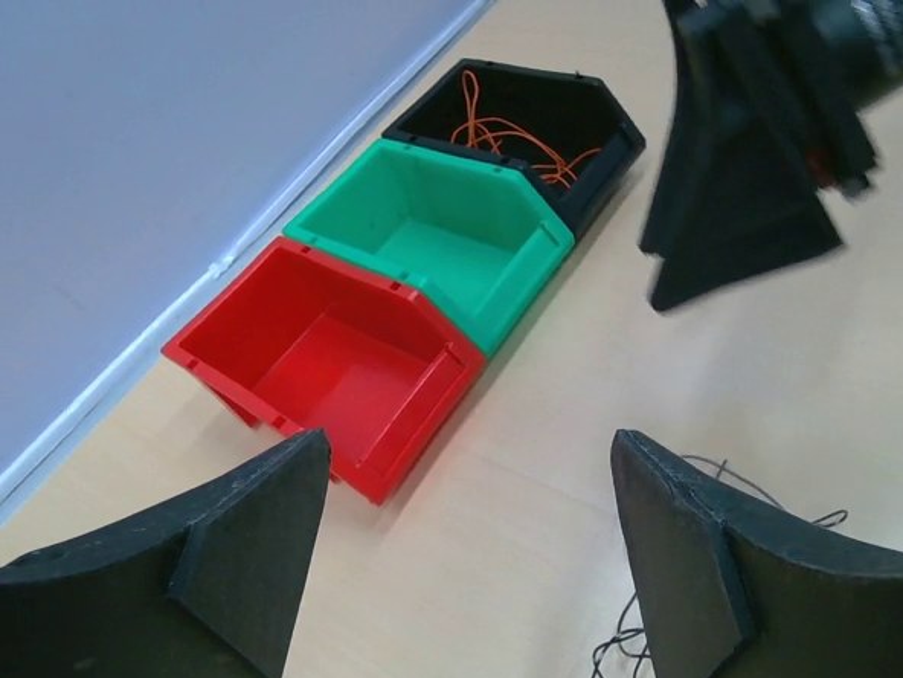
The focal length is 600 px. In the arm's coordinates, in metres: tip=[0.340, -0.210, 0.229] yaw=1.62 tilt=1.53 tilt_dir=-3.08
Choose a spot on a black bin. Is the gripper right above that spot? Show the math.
Black bin: at (571, 113)
Where the gripper would land: (578, 641)
Error right in the image ≈ 0.038 m
Error up in the image ≈ 0.397 m
Image right, in the arm's axes = (cos(yaw), sin(yaw)) = (cos(1.62), sin(1.62)) = (-0.049, 0.999)
Image up, in the arm's axes = (-sin(yaw), cos(yaw)) = (-0.999, -0.049)
Move = error right × image right + error up × image up = 0.038 × (-0.049, 0.999) + 0.397 × (-0.999, -0.049) = (-0.398, 0.019) m
Target = tip + move = (0.340, -0.210) + (-0.398, 0.019) = (-0.058, -0.191) m
Length of the move = √((-0.398)² + 0.019²) = 0.398 m
Lined up (within 0.02 m)? 0.398 ≥ 0.02, so no
